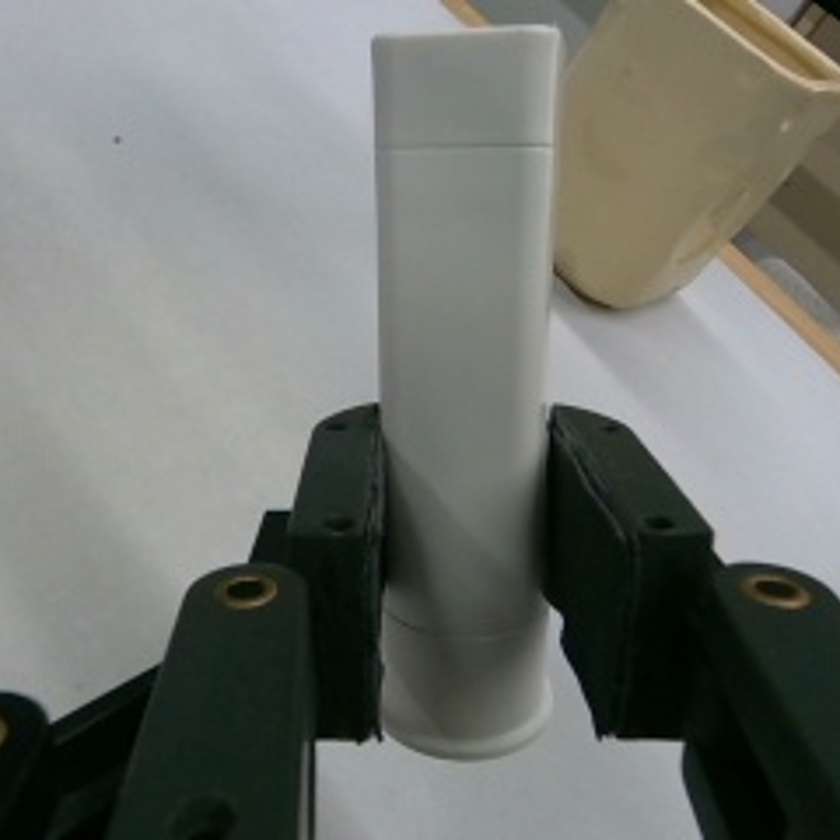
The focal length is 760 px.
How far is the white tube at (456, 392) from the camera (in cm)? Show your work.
Actual span: about 1.8 cm
Opposite edges: (383, 392), (544, 392)
Apparent span = 544 - 383 = 161 px
Distance from the camera = focal length * actual span / apparent span = 760 * 1.8 / 161 = 8.5 cm
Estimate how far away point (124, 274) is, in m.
0.217
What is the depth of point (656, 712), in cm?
7.6
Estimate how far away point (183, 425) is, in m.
0.191
